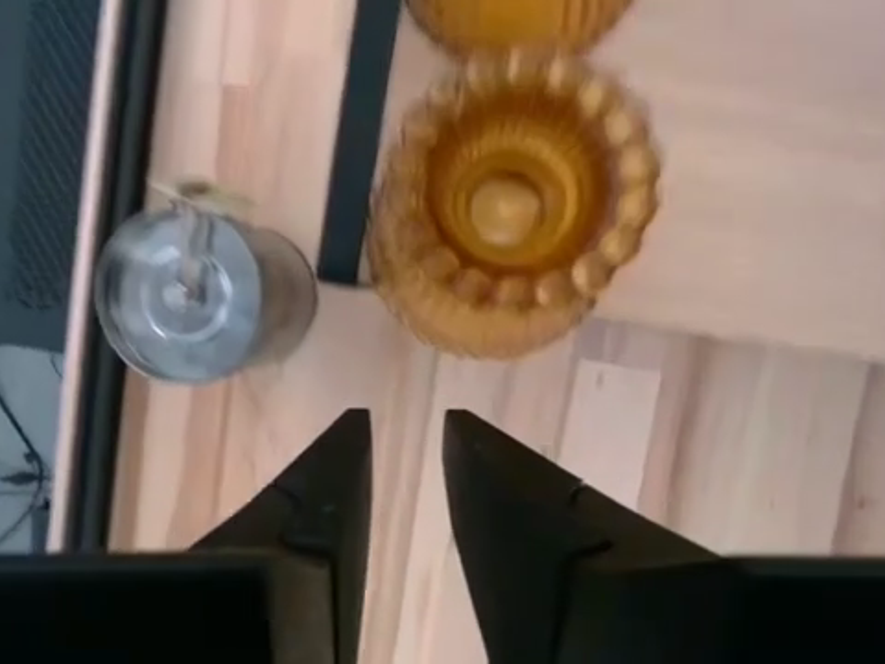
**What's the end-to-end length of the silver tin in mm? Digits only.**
109

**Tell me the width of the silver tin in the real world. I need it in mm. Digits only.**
71

